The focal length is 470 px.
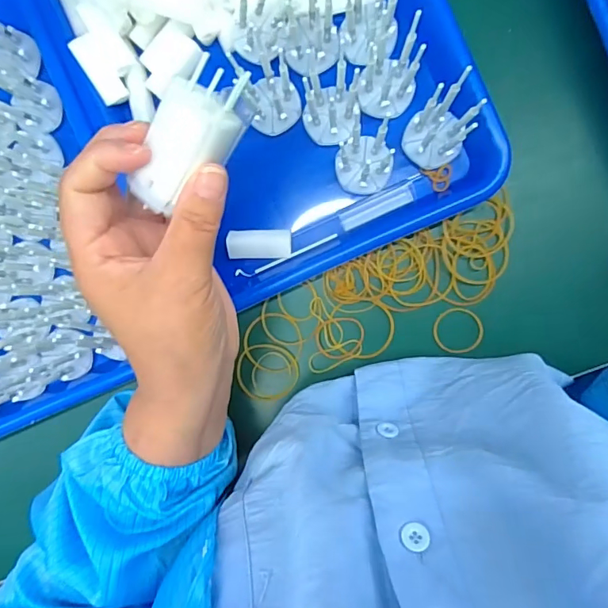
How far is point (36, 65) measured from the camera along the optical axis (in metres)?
0.347

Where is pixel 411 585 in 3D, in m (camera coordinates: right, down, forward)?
(0.044, 0.115, 0.193)

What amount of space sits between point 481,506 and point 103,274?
202 millimetres

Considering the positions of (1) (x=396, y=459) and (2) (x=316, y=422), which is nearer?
(1) (x=396, y=459)

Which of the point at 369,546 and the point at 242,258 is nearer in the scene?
the point at 369,546

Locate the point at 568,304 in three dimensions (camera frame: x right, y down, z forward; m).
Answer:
(0.188, 0.000, 0.339)

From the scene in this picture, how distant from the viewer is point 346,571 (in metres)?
0.195

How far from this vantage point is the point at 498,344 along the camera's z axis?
1.103 ft

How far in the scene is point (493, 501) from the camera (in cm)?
21.0

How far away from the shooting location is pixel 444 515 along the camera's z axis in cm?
21.7

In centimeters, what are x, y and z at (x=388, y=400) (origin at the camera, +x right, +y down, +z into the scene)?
(5.4, 6.2, 30.2)

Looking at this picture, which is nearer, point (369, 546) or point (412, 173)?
point (369, 546)

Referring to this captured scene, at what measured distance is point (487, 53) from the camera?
0.344 metres

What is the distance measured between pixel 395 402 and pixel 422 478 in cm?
7.1

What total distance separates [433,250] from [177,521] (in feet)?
0.802

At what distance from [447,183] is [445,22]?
0.334 ft

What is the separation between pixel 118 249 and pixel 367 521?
175 millimetres

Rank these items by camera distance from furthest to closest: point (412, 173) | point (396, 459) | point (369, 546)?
point (412, 173)
point (396, 459)
point (369, 546)

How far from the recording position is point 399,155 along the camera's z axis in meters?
0.329

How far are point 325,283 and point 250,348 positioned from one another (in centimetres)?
7.4

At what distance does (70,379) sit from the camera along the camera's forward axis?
13.49 inches

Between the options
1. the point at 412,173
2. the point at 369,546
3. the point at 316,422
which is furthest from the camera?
the point at 412,173

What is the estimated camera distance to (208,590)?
200 millimetres
